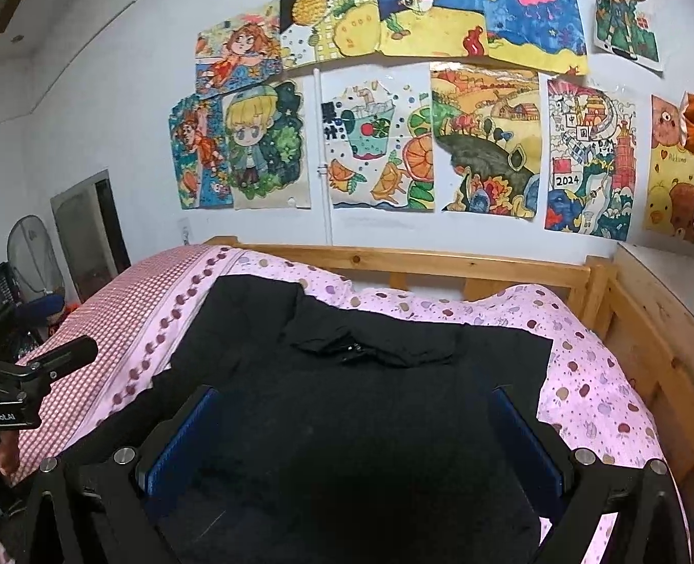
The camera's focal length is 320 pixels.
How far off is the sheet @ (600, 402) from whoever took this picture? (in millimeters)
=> 278mm.
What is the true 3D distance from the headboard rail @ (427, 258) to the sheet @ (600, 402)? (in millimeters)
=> 493mm.
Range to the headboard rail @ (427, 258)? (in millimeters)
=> 709mm.
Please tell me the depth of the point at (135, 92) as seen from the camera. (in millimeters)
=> 811mm.
